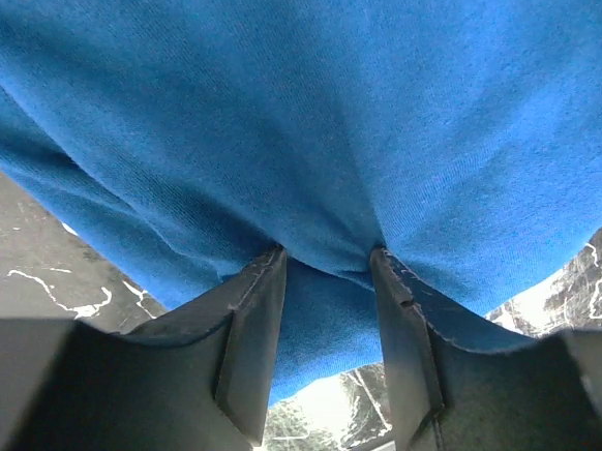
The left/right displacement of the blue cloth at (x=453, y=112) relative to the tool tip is 3.9 centimetres to the right.
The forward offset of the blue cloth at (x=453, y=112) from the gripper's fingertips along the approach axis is 2.1 centimetres.
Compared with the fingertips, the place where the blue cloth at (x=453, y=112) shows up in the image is higher.
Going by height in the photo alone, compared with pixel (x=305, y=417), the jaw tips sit higher.
